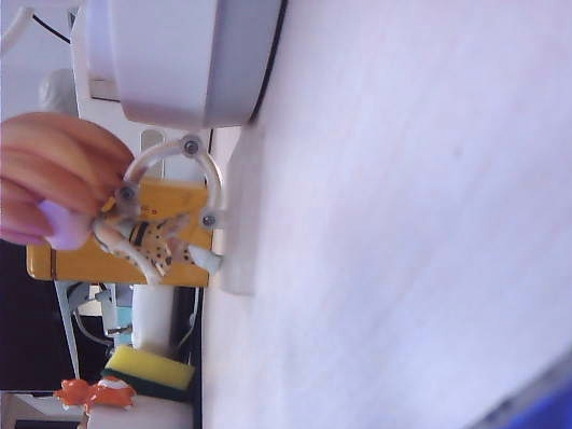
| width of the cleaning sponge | 3.6 centimetres |
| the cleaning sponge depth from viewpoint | 42.0 centimetres |
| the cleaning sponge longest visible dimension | 6.9 centimetres |
